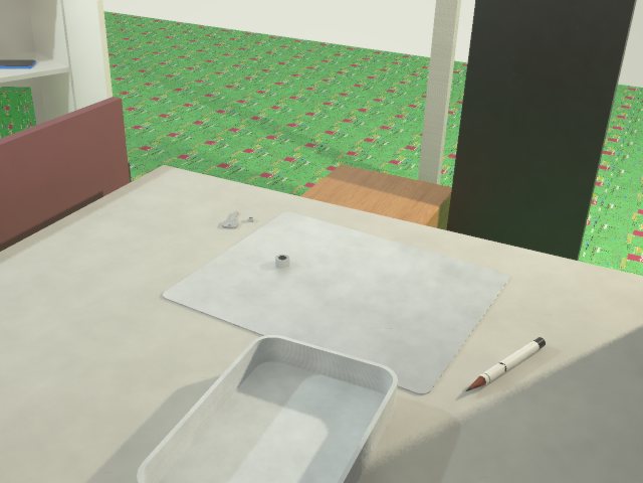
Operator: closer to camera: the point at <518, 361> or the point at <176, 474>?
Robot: The point at <176, 474>
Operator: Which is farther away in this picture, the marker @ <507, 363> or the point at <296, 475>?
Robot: The marker @ <507, 363>
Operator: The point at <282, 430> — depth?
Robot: 73.4 cm
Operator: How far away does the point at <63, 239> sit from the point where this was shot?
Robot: 108.0 cm
